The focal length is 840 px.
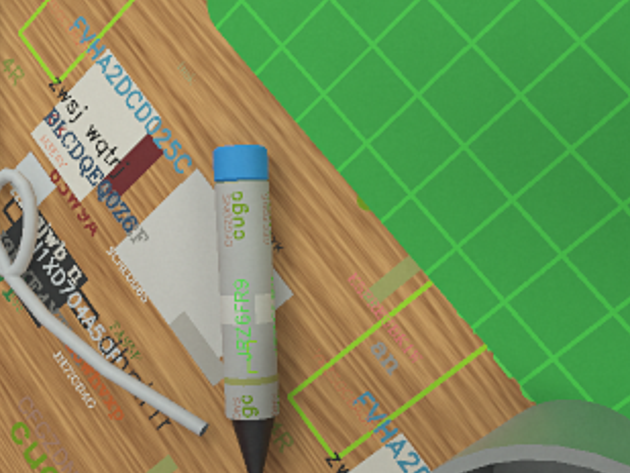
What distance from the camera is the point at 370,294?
0.28 m

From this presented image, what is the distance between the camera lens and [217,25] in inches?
11.44

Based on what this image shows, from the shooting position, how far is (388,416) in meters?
0.27

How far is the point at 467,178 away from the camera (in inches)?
10.35

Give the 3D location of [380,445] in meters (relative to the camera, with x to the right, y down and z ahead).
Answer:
(0.021, 0.069, 0.275)

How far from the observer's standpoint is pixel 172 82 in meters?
0.30

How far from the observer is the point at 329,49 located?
277mm

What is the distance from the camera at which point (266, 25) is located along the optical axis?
0.933 feet

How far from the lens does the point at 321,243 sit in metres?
0.28

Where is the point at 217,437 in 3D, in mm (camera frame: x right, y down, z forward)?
(-35, 71, 295)
